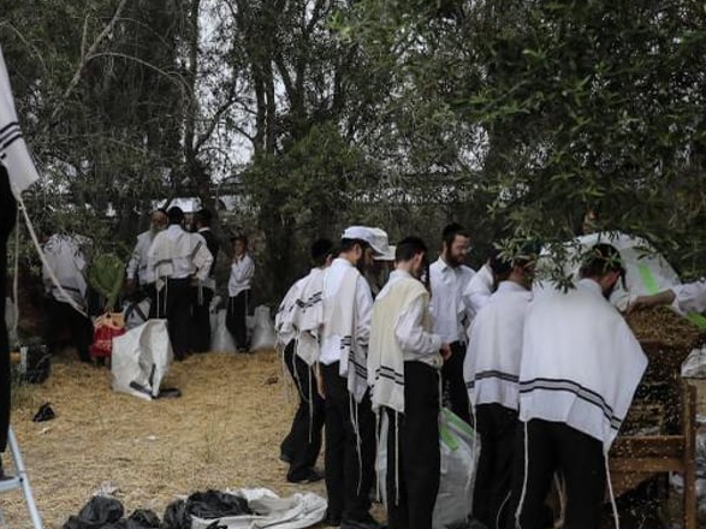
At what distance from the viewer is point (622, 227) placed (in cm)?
501

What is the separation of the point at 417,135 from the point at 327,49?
382 cm

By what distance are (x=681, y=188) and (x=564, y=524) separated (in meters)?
1.87

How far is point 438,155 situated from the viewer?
411 inches

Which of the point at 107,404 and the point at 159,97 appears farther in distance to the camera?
the point at 159,97

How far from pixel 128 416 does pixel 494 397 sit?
5.35 metres

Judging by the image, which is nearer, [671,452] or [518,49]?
[518,49]

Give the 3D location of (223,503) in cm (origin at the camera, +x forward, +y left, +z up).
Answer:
(718, 90, -166)

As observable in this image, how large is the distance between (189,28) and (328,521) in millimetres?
8258

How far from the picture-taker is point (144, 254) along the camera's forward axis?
547 inches

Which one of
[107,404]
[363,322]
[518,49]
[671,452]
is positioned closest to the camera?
[518,49]

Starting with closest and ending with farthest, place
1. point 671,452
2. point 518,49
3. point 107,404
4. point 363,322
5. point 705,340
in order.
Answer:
point 518,49 < point 671,452 < point 363,322 < point 705,340 < point 107,404

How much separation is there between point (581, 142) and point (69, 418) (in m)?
7.31

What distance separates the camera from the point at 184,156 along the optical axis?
14.3 m

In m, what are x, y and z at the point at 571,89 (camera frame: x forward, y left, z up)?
(4.86, -0.98, 0.78)

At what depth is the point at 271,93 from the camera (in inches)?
571

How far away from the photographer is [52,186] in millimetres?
11291

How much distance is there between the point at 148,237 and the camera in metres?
13.9

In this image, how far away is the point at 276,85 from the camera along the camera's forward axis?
1452 cm

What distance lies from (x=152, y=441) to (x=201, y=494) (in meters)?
2.58

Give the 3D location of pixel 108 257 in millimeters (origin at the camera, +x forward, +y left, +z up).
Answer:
(13313, 3140, 87)

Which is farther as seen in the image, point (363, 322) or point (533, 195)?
point (363, 322)

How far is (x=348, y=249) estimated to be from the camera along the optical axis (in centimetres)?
760
